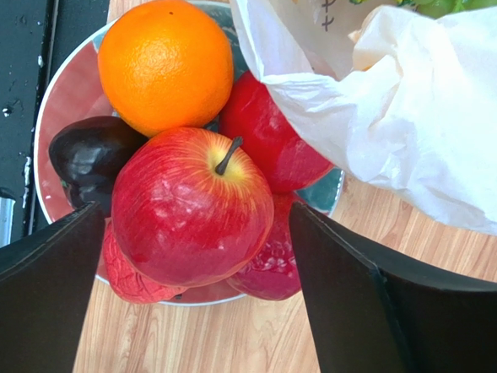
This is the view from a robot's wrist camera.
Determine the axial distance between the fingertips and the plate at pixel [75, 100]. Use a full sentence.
To be level with the plate at pixel [75, 100], the gripper must still advance 104 mm.
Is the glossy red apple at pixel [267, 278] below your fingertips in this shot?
Yep.
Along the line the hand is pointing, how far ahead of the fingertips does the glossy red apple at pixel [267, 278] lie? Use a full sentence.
The axial distance from the jaws to the glossy red apple at pixel [267, 278] is 8 mm.
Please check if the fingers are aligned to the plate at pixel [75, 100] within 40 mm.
Nope
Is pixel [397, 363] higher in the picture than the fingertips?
Nope.
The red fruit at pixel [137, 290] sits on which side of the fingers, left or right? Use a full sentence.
To line up with the red fruit at pixel [137, 290], the gripper must shift left.
